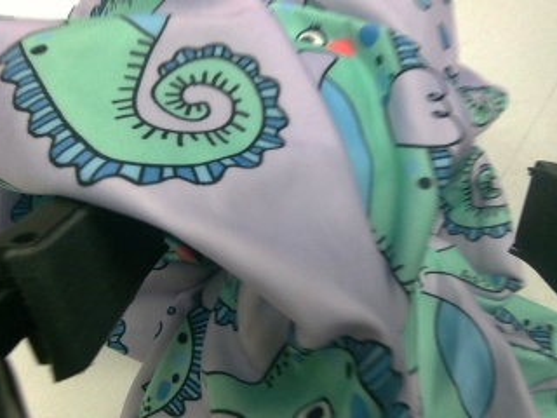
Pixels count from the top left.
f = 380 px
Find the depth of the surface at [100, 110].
Approx. 2.9 inches.

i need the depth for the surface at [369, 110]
Approx. 3.8 inches.

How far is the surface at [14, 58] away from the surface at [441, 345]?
Approx. 5.2 inches.

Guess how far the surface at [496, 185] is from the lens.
Approx. 5.8 inches.

